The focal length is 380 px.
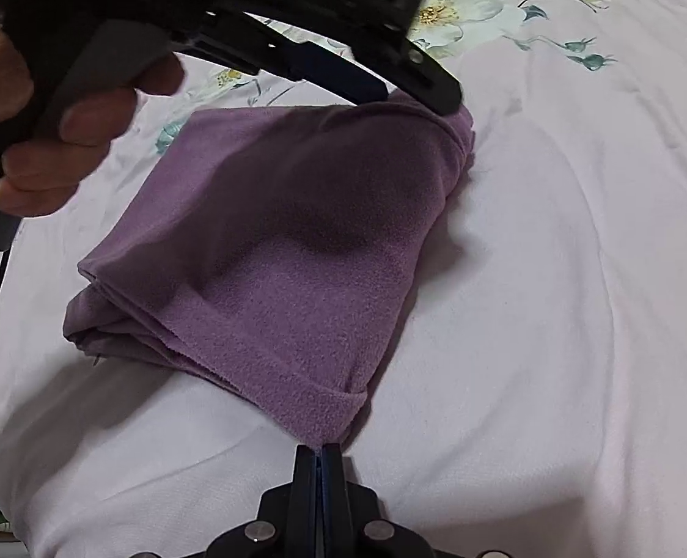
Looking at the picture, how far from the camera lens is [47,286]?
0.34 metres

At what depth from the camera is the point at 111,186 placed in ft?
1.25

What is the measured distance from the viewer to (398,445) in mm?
124

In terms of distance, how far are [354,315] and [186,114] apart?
13.20 inches

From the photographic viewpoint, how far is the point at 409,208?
154mm

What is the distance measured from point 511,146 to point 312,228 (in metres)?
0.13

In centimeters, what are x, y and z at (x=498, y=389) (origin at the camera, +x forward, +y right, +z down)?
(12.7, 5.8, 3.8)

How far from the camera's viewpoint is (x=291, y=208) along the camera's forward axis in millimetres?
164

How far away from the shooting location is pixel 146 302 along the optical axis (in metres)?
0.15

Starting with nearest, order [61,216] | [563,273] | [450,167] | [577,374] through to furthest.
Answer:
[577,374] → [563,273] → [450,167] → [61,216]

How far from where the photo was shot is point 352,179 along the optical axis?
0.16m

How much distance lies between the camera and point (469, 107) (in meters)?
0.23

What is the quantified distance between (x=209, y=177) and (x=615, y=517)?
0.815 ft

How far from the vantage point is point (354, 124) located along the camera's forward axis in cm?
18.1

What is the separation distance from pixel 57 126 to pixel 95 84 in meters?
0.02

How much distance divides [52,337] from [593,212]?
39.9 centimetres

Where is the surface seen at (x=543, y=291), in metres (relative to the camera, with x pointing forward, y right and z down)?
(0.144, 0.085, 0.002)

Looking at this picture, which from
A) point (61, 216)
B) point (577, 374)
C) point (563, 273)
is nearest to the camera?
point (577, 374)

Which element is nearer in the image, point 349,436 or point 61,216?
point 349,436

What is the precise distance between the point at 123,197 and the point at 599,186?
15.96 inches

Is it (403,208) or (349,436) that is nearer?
(349,436)

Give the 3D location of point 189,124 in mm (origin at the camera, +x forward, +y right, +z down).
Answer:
(247, -108, -119)

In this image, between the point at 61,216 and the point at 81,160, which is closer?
the point at 81,160
